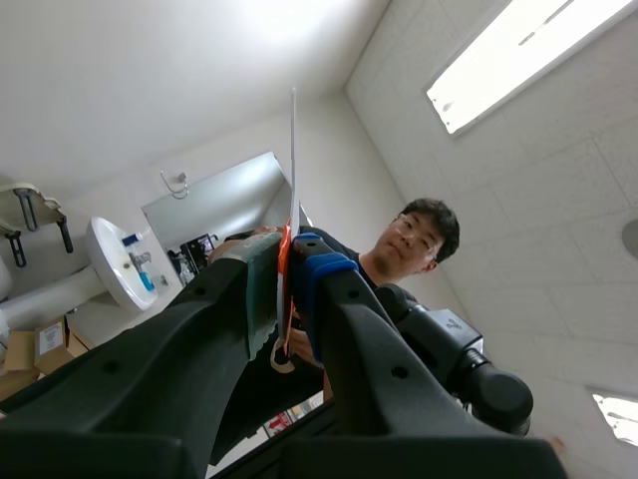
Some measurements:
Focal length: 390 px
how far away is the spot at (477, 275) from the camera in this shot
2.37 m
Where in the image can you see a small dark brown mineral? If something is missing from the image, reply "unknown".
unknown
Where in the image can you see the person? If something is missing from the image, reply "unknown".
(424, 248)
